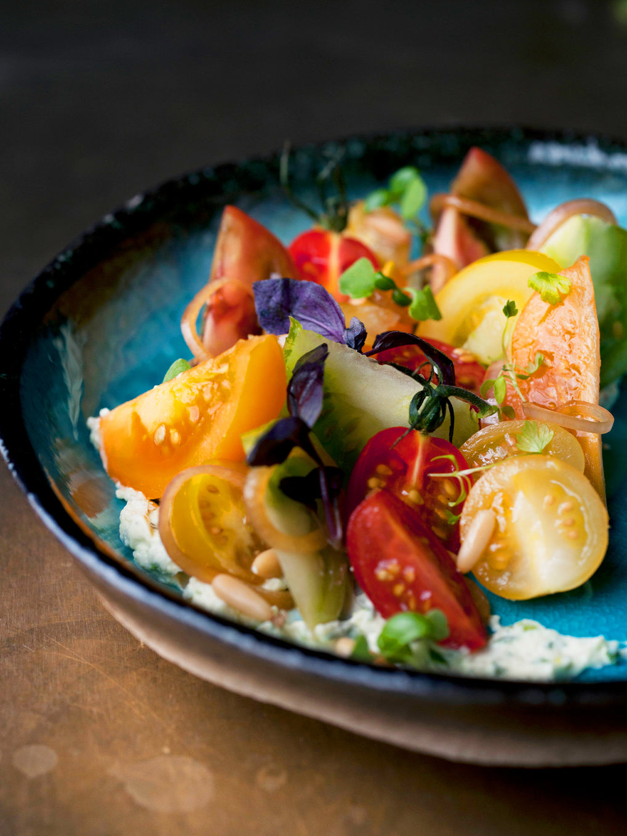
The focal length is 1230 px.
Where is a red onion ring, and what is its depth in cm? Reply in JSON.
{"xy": [564, 216], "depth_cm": 28.8}
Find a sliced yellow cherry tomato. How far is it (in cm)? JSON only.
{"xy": [536, 526], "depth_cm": 23.1}
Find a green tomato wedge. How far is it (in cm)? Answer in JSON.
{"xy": [363, 398], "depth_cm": 23.9}
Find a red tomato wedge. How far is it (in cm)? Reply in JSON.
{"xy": [562, 358], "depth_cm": 25.8}
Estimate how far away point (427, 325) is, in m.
0.29
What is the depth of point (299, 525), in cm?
22.2
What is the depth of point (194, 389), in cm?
24.3
